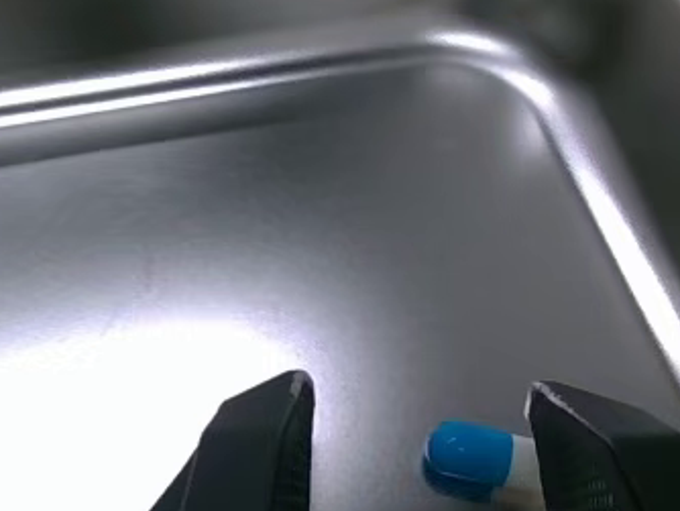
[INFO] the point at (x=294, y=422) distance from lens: 80 millimetres
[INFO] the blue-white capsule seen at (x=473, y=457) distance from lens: 104 millimetres
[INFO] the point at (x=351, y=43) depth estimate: 142 millimetres
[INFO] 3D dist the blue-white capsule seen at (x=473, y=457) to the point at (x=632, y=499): 40 millimetres
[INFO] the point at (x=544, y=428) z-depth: 90 millimetres
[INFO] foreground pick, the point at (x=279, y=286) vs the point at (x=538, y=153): The point at (x=279, y=286)
